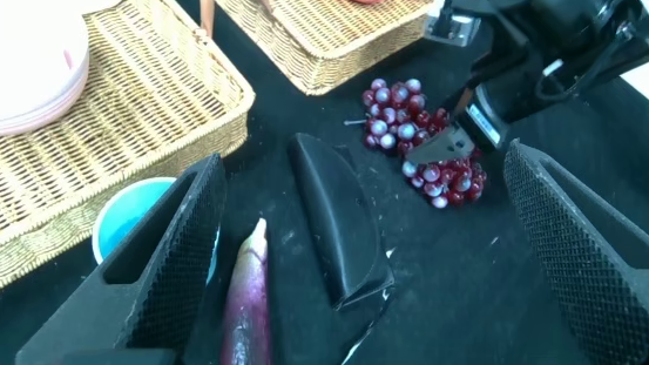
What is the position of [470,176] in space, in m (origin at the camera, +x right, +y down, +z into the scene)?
(0.161, -0.007, 0.414)

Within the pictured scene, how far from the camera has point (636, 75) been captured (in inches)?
26.12

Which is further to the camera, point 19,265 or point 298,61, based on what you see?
point 298,61

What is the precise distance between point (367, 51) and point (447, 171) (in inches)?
7.17

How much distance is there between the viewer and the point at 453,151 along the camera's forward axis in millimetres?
348

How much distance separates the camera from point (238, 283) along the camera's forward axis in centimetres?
31.8

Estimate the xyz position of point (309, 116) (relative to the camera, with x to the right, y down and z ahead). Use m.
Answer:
(-0.018, -0.079, 0.452)

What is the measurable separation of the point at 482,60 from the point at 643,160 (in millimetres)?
435

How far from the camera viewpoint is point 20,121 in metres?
0.310

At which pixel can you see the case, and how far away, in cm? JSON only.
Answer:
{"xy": [336, 216], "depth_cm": 36.2}

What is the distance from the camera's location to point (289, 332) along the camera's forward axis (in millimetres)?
338

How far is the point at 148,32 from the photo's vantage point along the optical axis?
43.7 cm

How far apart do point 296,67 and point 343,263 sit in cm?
24.3

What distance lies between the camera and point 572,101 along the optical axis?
0.595 metres

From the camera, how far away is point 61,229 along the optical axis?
0.295 meters

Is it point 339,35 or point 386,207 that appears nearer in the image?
point 386,207

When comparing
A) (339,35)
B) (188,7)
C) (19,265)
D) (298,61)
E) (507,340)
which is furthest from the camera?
(339,35)

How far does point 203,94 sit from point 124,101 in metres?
0.078
